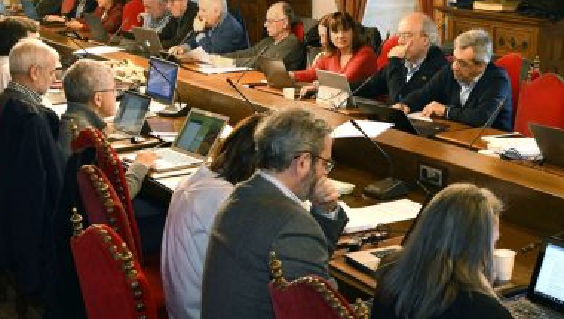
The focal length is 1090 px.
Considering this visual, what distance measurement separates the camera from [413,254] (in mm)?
2275

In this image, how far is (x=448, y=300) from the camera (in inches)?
86.5

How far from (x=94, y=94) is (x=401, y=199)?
1.46 meters

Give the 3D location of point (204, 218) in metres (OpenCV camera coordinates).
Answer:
(-0.22, 0.17, 3.10)

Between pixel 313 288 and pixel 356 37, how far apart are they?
4695mm

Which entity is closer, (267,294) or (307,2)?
(267,294)

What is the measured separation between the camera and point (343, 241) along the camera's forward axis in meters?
3.39

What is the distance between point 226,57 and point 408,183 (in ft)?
12.7

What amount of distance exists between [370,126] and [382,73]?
2.04 m

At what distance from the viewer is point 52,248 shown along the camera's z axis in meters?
4.16

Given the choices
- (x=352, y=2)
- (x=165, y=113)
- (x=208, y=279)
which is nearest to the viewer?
(x=208, y=279)

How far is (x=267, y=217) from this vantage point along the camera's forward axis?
2664mm

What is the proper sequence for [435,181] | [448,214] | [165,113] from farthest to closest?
1. [165,113]
2. [435,181]
3. [448,214]

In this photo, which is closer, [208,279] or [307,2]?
[208,279]

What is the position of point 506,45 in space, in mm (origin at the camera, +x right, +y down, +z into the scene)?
(1476, -751, 7078)

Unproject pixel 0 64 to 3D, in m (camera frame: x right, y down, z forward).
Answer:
(-1.44, -0.49, 5.65)

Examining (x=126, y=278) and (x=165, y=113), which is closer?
(x=126, y=278)

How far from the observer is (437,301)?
220 centimetres

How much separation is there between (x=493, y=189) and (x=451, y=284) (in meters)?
1.45

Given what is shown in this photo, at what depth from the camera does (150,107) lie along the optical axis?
231 inches

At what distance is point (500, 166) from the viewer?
12.4 feet

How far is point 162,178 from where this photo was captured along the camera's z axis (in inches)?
173

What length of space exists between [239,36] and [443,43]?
65.2 inches
